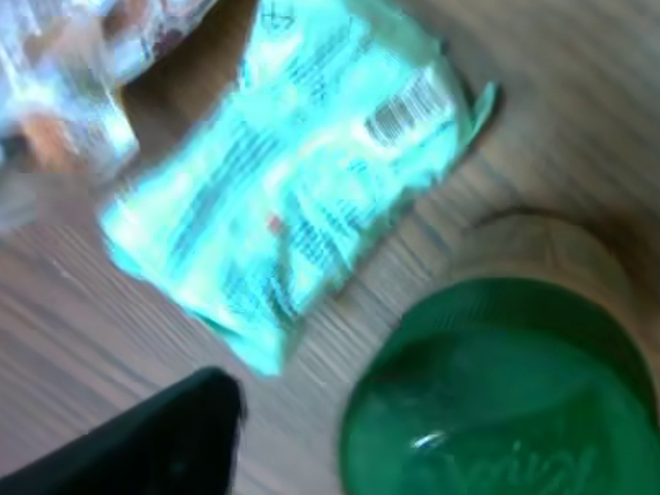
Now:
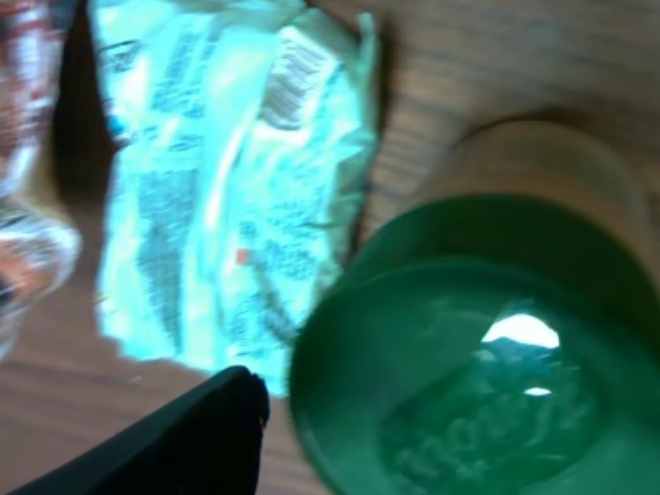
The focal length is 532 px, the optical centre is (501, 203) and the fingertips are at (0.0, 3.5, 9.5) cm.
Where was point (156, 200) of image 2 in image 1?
[240, 148]
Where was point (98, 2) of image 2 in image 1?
out of view
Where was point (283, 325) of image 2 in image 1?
[280, 298]
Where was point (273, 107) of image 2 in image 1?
[382, 122]
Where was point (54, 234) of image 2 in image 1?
[108, 129]
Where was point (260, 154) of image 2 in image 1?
[343, 150]
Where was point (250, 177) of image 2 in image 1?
[322, 163]
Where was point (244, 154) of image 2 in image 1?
[331, 144]
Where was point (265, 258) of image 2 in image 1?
[295, 233]
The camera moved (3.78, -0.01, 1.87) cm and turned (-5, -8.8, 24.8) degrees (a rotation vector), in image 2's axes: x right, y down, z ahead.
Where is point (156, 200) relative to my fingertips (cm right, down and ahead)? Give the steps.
Same point in image 1: (240, 148)
Lens distortion: small
With the camera's turn undone = (240, 148) rotated by (5, 8.8, -24.8) degrees = (323, 199)
Disparity in x = 323 - 156 = 167 px
Pixels from centre = 323 - 501 = -178 px
Depth = (focal length * move right - pixels from centre * move ahead) / disparity = (532 * 3.78 - (-178) * 1.87) / 167 = (2010.96 - (-332.86)) / 167 = 2343.82 / 167 = 14.0 cm
Right of the camera = (x - centre x) * depth / focal length = (156 - 501) * 14.0 / 532 = -9.1 cm
Down from the camera = (y - centre y) * depth / focal length = (200 - 203) * 14.0 / 532 = -0.1 cm
From the fingertips = (right, down, depth) - fingertips = (-9.1, -0.1, 14.0) - (0.0, 3.5, 9.5) = (-9.1, -3.6, 4.5) cm
Between the fingers? no
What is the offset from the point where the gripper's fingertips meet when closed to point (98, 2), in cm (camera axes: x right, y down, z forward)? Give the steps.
Same point in image 1: out of view, so can't triangulate
Depth by eye ~ 13.5 cm
Right of the camera ~ -10.4 cm
Down from the camera ~ -5.2 cm
From the fingertips = (right, down, depth) - fingertips = (-10.4, -5.2, 13.5) - (0.0, 3.5, 9.5) = (-10.4, -8.7, 4.0) cm
Between the fingers? no
